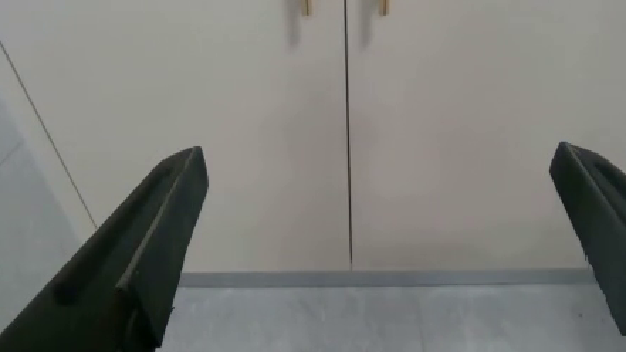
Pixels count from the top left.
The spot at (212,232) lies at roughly 29 inches from the camera.
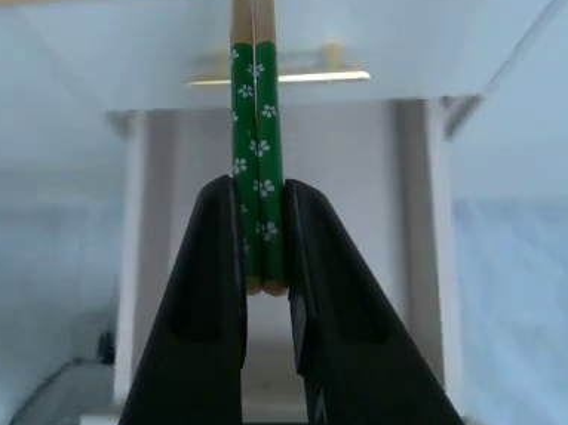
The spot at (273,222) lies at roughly 5 inches from the camera.
